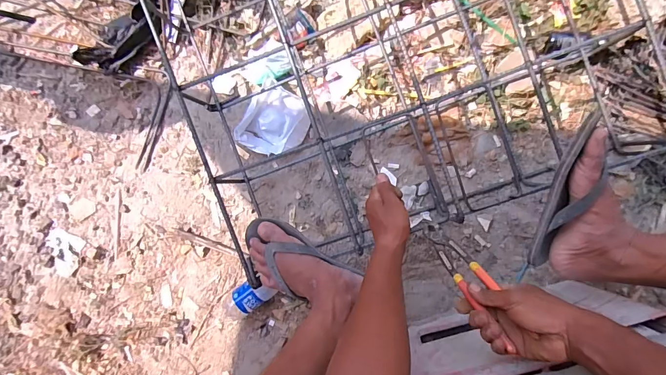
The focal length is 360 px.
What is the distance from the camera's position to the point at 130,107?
0.912 m

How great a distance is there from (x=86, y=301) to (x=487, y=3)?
1172 mm

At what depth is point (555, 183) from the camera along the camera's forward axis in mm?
523

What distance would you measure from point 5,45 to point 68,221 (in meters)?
0.502

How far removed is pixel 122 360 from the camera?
862 mm

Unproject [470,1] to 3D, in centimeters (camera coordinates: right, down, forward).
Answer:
(30.8, -41.7, 80.1)

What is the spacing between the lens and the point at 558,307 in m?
0.412

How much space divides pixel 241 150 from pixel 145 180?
0.852 feet

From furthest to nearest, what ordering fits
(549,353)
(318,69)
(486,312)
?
(318,69)
(486,312)
(549,353)

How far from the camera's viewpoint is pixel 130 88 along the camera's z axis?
90.7cm

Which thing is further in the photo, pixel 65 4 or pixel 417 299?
pixel 65 4

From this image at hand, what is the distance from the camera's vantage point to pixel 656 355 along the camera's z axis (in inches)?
13.12

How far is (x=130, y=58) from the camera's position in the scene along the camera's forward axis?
2.928 feet

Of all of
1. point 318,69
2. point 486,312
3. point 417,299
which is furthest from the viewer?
point 318,69

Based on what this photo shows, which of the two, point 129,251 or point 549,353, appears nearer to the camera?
point 549,353

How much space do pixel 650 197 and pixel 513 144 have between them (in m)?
0.272

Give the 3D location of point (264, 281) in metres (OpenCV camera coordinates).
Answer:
(-0.121, 0.168, 0.635)

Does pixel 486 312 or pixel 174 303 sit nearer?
pixel 486 312

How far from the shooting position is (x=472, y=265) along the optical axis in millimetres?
518

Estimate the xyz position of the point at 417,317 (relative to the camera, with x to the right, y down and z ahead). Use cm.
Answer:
(18.2, 28.0, 77.0)

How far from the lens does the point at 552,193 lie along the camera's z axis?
0.532 metres

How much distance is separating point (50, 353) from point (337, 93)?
939mm

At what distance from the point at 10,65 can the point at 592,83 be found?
141.2 cm
